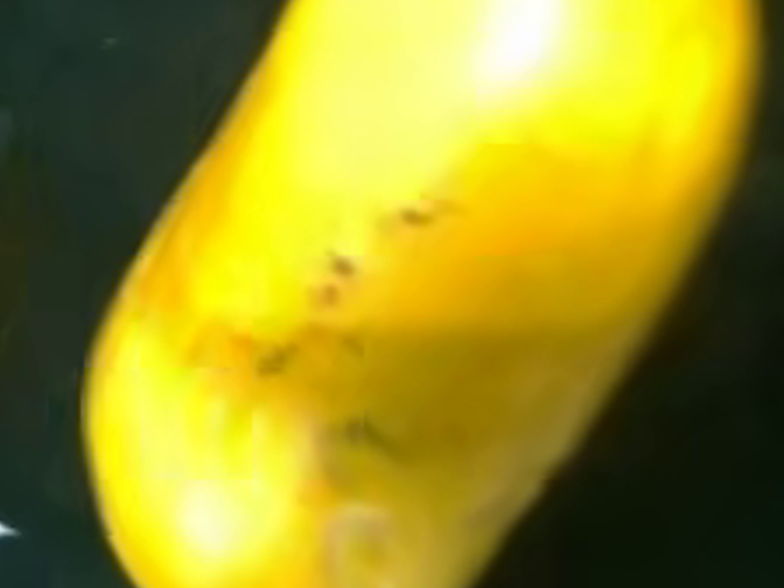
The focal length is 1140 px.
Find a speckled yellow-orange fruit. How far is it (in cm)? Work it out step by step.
Position in the image: (421, 246)
Opposite edges: (233, 107), (642, 338)
Apparent size = √((642 - 233)² + (338 - 107)²) = 470 px
Physical size ≈ 5.2 cm
Depth = focal length · physical size / apparent size = 1140 · 5.2 / 470 = 12.6 cm
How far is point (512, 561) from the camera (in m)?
0.19
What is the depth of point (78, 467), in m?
0.18
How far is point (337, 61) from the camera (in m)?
0.12
